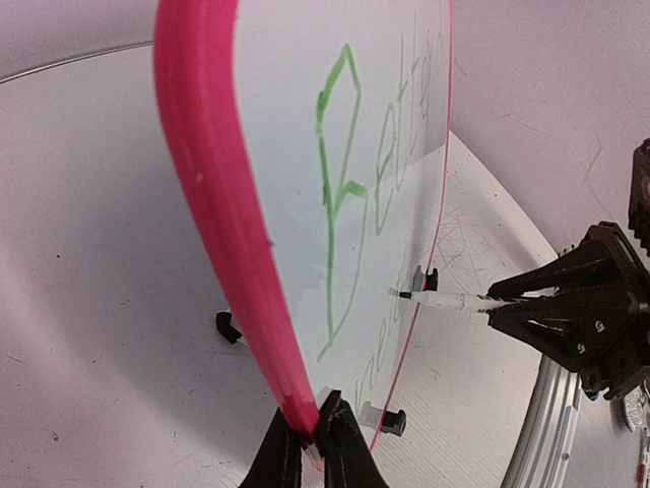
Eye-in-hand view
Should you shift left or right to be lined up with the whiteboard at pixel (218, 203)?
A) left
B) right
A
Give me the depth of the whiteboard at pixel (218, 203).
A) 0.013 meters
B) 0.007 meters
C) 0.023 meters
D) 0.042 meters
D
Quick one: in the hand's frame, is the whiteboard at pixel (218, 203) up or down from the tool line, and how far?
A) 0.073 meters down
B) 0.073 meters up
B
